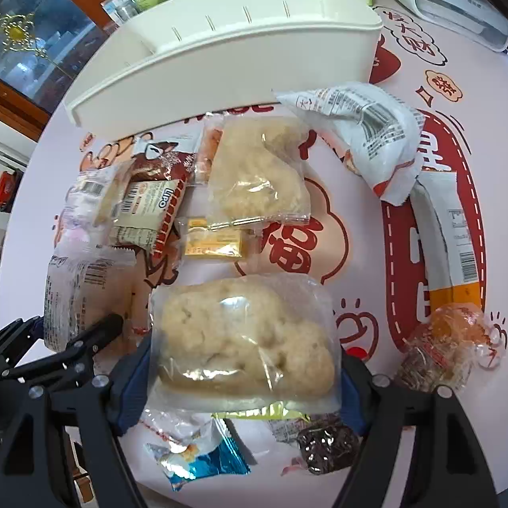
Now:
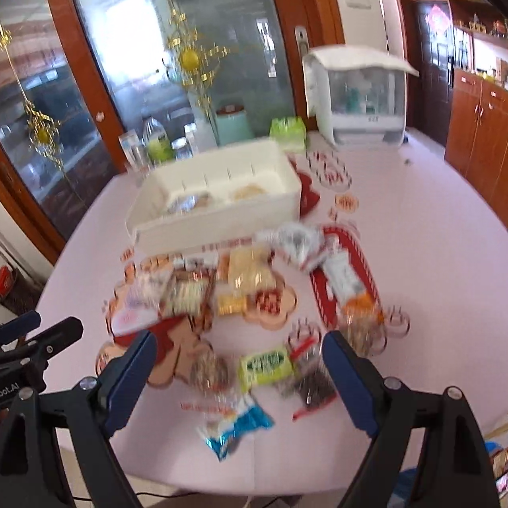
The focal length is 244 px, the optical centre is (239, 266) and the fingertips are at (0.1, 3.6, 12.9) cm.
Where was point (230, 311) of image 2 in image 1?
[208, 253]
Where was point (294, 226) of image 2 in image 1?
[367, 90]
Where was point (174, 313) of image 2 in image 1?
[118, 241]
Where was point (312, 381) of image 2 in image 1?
[326, 443]
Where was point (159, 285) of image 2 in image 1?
[97, 191]
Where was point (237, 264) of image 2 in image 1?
[232, 148]
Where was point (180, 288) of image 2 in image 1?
[134, 195]
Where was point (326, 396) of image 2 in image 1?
[339, 465]
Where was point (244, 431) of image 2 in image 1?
[204, 477]
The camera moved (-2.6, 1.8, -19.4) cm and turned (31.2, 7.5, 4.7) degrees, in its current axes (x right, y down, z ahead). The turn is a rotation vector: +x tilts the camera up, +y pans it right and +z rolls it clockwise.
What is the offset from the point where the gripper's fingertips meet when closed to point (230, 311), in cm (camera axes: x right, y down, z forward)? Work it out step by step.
In image 1: (208, 253)
Lens distortion: small
Without the rotation = (208, 253) rotated by (-31.2, -7.5, -4.7) degrees = (172, 403)
Shift in y = 403 - 311 = 92 px
Pixels from centre = 403 - 266 = 137 px
Depth = (focal length · move down - pixels from centre · move ahead) / shift = (244 · 1.8 - 137 · (-19.4)) / 92 = (439.2 - (-2657.8)) / 92 = 3097 / 92 = 33.7 cm
Right of the camera = (x - centre x) · depth / focal length = (230 - 239) · 33.7 / 244 = -1.2 cm
Down from the camera = (y - centre y) · depth / focal length = (311 - 266) · 33.7 / 244 = 6.2 cm
From the fingertips = (right, down, depth) - fingertips = (-1.2, 6.2, 33.7) - (0.1, 3.6, 12.9) = (-1.3, 2.6, 20.8) cm
Would the fingertips close on that exact spot? no
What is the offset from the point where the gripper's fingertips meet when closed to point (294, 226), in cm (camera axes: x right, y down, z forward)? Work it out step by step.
In image 1: (367, 90)
Lens distortion: too large to triangulate
Depth by eye ≈ 34.9 cm
Right of the camera ≈ 8.1 cm
Down from the camera ≈ -6.0 cm
From the fingertips = (right, down, depth) - fingertips = (8.1, -6.0, 34.9) - (0.1, 3.6, 12.9) = (8.0, -9.6, 22.0) cm
Would the fingertips close on that exact spot? no
